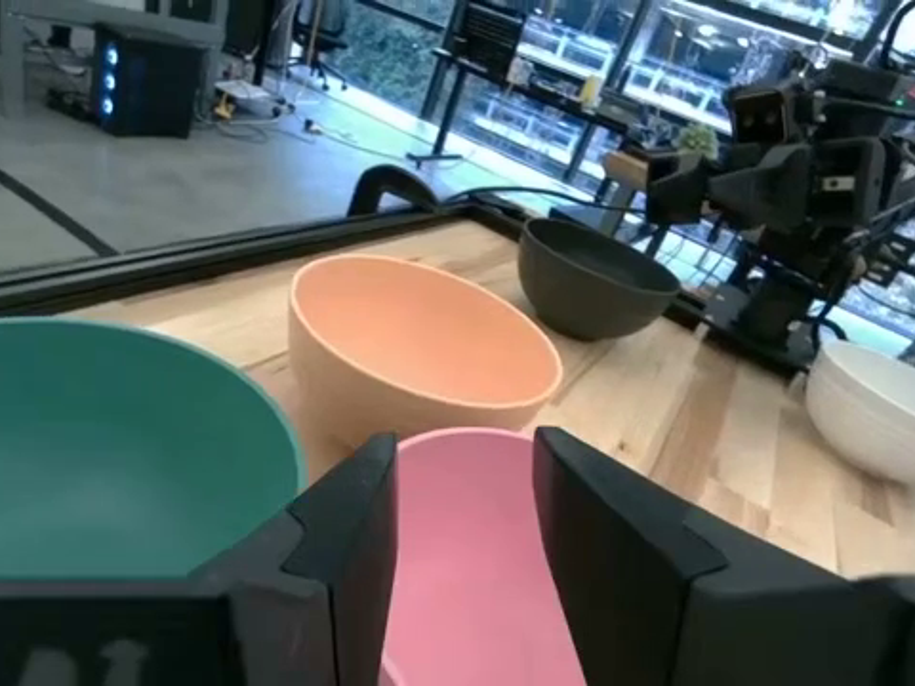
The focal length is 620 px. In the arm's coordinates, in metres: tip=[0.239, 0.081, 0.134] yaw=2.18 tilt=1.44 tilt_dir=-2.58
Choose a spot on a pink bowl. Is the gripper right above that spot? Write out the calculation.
Pink bowl: pixel (462, 570)
Spot straight below the gripper: below the picture
Error right in the picture ≈ 0.059 m
Error up in the picture ≈ 0.102 m
Picture right, in the arm's axes = (cos(yaw), sin(yaw)) = (cos(2.18), sin(2.18)) = (-0.572, 0.820)
Picture up, in the arm's axes = (-sin(yaw), cos(yaw)) = (-0.820, -0.572)
Move = error right × picture right + error up × picture up = 0.059 × (-0.572, 0.820) + 0.102 × (-0.820, -0.572) = (-0.117, -0.010) m
New position = tip + move = (0.239, 0.081) + (-0.117, -0.010) = (0.122, 0.071) m
Length of the move = √((-0.117)² + (-0.010)²) = 0.117 m
Lined up (within 0.02 m)? 0.117 ≥ 0.02, so no
